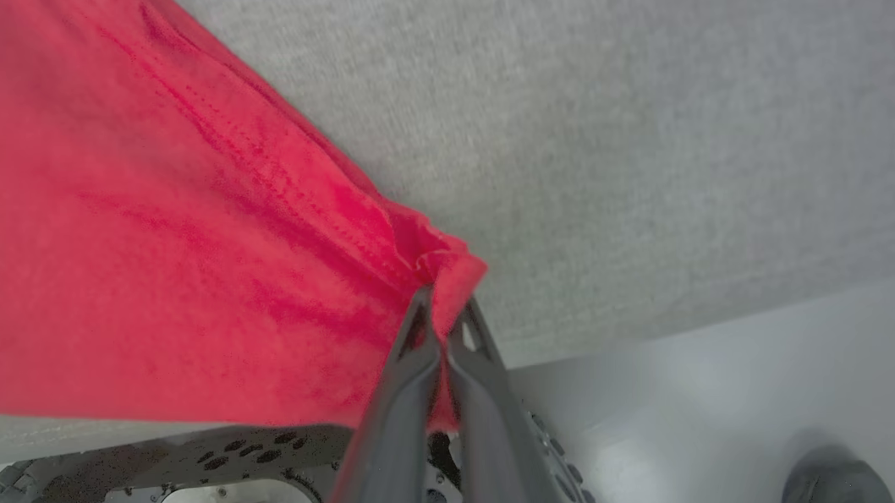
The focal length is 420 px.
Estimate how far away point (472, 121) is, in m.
0.116
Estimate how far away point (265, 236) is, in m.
0.128
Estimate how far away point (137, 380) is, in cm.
14.7
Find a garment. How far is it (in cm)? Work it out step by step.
Position in the image: (166, 267)
Endpoints: (191, 19), (191, 419)
Apparent span = 419 - 19 = 400 px
True span ≈ 12.9 cm
Depth = focal length · true span / apparent span = 420 · 12.9 / 400 = 13.5 cm
